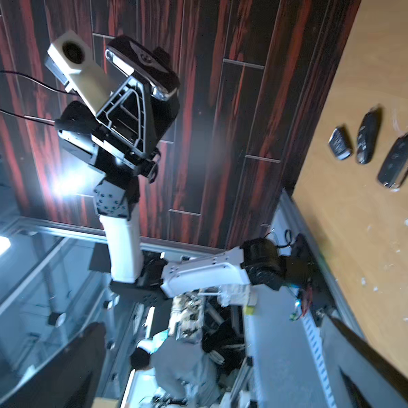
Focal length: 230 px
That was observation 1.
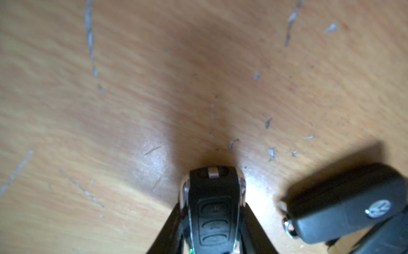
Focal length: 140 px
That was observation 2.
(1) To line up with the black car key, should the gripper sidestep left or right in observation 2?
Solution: right
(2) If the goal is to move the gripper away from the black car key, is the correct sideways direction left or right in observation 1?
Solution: left
